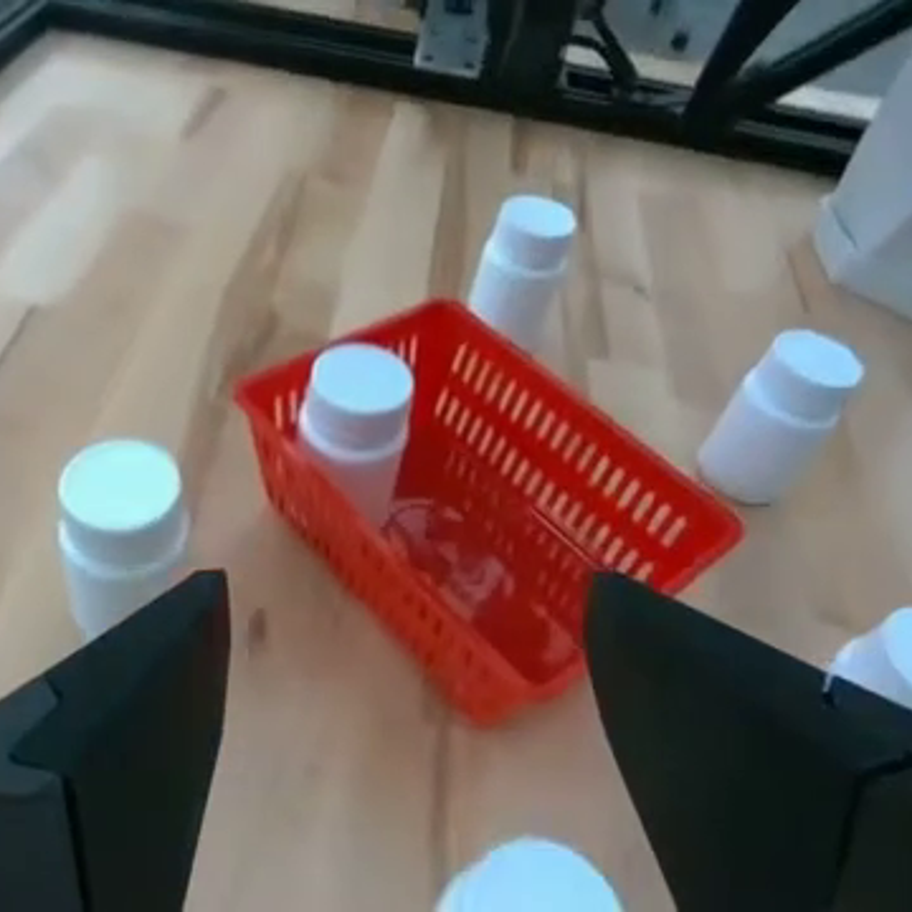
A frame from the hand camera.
Input: If the bottle at pixel 122,518 must end up exactly halfway across the photo, which way does it travel, right or left?
Output: right
Input: Suppose the bottle at pixel 122,518 gets nudged to the right in the picture; would it end up more centred?
Output: yes
